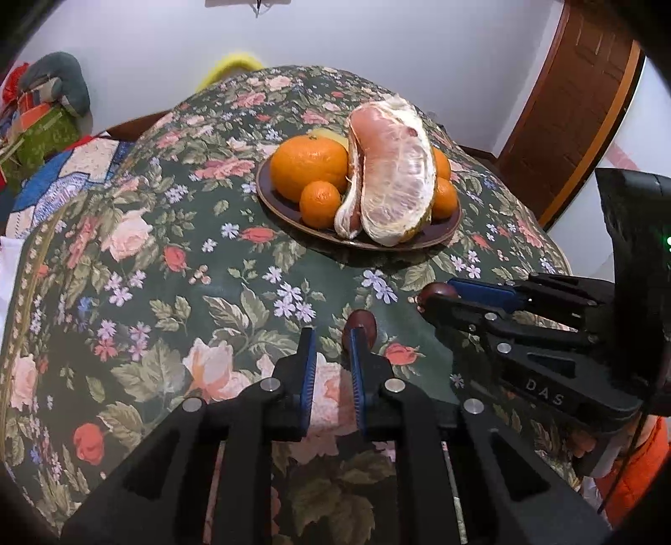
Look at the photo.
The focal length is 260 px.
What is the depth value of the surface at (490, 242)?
230 millimetres
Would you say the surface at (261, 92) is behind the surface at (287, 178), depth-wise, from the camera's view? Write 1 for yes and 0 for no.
1
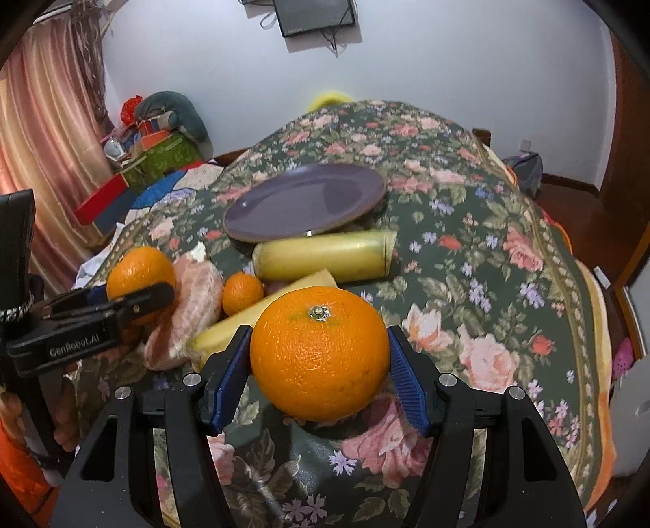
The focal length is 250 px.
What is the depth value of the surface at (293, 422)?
123 millimetres
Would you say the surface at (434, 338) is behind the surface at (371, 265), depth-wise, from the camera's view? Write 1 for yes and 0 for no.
0
